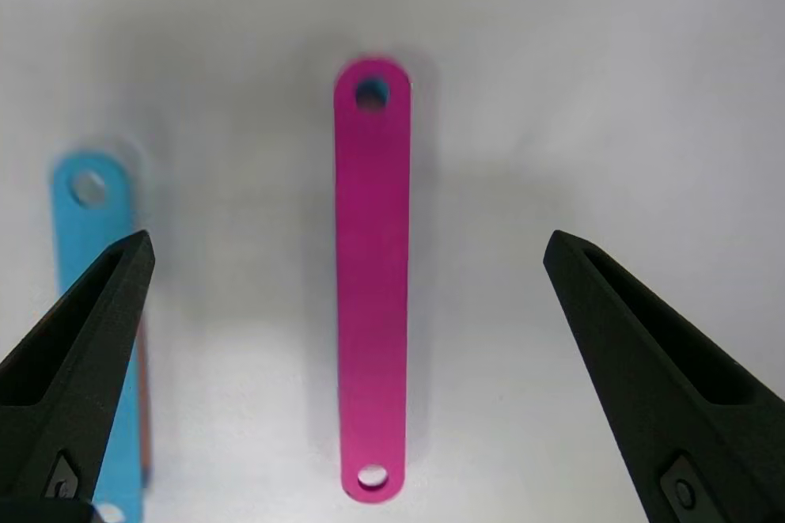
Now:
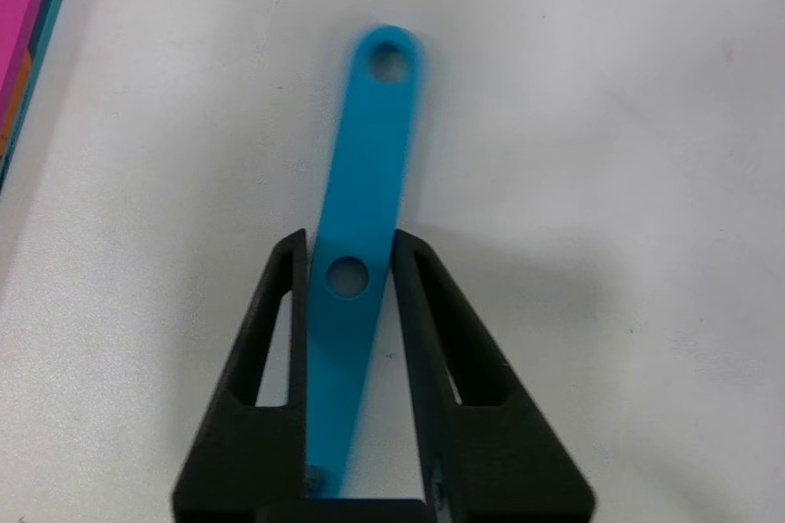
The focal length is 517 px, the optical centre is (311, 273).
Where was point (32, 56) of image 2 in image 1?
out of view
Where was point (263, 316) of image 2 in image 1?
on the gripper
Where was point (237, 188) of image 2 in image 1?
out of view
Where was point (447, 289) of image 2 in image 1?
on the gripper
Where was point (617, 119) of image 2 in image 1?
out of view
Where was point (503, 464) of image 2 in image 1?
on the gripper
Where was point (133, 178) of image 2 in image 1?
out of view
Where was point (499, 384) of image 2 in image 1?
on the gripper
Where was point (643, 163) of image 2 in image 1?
out of view
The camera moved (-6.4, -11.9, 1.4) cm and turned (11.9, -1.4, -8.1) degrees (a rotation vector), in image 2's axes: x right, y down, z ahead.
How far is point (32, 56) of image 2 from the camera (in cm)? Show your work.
Same point in image 1: out of view, so can't triangulate
Estimated depth ≈ 12.5 cm
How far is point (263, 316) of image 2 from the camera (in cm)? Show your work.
Same point in image 1: it moves with the camera, so can't triangulate
Estimated depth ≈ 10.5 cm
